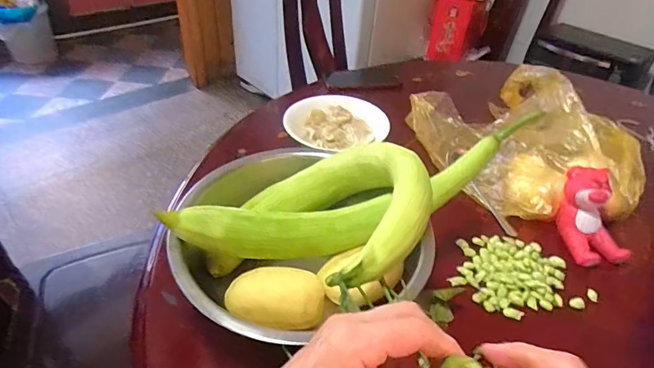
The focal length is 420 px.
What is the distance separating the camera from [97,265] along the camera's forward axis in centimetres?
95.8

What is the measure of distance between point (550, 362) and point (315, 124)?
529 mm

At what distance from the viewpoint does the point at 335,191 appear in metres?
0.535

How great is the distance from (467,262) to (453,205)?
10.4 cm

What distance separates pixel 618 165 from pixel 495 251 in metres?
0.265

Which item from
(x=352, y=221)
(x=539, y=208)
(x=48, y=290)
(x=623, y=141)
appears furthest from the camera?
(x=48, y=290)

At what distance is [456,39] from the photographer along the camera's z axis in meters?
1.673

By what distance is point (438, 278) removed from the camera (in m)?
0.499

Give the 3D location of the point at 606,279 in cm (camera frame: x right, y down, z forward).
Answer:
(34.7, 11.9, 52.2)

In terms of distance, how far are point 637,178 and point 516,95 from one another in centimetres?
26.1

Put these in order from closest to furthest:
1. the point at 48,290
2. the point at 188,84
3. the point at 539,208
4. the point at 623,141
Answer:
the point at 539,208, the point at 623,141, the point at 48,290, the point at 188,84

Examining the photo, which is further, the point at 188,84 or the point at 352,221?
the point at 188,84

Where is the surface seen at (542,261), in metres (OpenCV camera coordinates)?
(0.272, 0.098, 0.532)

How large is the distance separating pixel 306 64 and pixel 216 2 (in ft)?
5.735

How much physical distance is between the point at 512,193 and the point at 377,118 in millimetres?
245

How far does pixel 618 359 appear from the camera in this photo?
0.441m

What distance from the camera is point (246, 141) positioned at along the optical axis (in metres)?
0.786

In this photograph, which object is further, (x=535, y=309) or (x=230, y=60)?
(x=230, y=60)

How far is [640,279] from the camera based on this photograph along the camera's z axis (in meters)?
0.524

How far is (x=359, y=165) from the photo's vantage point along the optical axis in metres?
0.498

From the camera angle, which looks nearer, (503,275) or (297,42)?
(503,275)

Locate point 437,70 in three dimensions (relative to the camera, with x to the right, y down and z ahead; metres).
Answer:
(0.267, -0.276, 1.012)

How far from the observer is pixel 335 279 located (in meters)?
0.380
